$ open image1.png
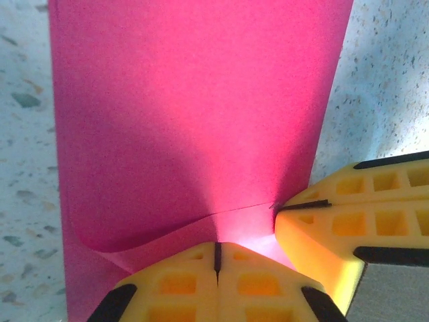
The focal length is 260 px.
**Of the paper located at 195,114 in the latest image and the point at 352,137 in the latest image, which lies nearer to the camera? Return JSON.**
{"answer": "paper located at 195,114 in the latest image"}

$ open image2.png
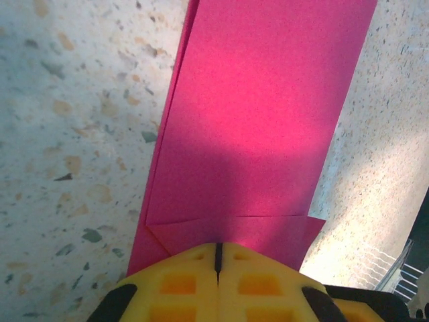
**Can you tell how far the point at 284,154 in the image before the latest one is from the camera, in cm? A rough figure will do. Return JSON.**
{"answer_cm": 10}

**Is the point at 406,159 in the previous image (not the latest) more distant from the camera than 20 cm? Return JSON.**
{"answer": false}

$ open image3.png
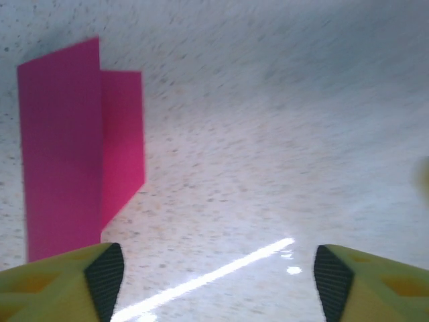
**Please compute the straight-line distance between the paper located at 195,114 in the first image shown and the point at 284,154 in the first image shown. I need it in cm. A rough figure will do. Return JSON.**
{"answer_cm": 4}

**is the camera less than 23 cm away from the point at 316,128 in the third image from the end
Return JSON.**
{"answer": true}

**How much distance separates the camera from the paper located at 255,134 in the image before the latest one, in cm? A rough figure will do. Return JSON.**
{"answer_cm": 9}

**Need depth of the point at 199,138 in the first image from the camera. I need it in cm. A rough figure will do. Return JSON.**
{"answer_cm": 8}

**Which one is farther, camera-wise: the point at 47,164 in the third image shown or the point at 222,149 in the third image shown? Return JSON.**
{"answer": "point at 222,149 in the third image shown"}

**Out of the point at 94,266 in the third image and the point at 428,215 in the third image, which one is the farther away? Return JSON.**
{"answer": "point at 428,215 in the third image"}

